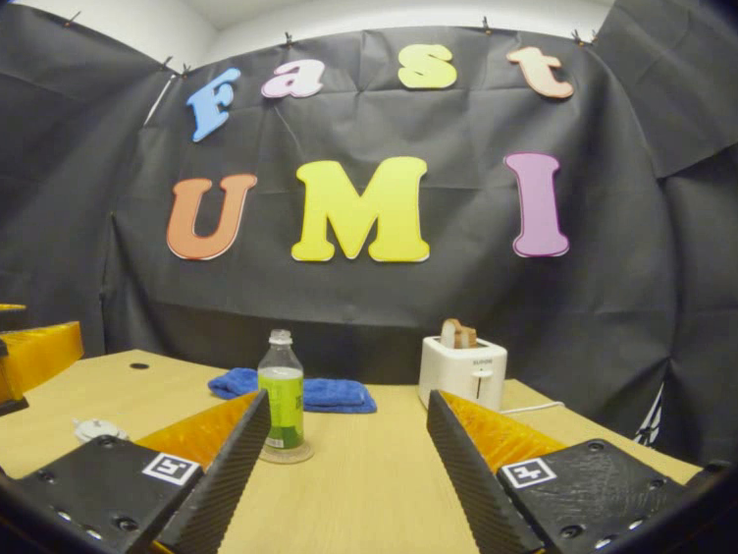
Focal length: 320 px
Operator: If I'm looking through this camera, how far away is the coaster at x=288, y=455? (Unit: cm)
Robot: 36cm
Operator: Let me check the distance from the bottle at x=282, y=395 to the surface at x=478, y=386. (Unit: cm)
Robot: 31cm
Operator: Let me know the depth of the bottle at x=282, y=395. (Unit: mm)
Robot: 361mm
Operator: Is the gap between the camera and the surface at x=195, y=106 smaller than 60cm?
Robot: No
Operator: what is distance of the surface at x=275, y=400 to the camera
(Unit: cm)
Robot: 36cm
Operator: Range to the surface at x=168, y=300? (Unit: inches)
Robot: 33in
